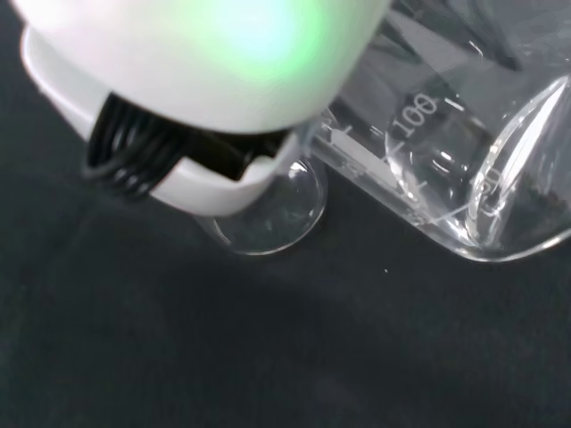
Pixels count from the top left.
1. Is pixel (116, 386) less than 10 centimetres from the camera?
no
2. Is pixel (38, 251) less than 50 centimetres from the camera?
yes
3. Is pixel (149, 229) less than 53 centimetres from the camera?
yes
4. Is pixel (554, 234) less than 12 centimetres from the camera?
no
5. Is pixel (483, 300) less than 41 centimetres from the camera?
yes
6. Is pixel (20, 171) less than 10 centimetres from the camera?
no
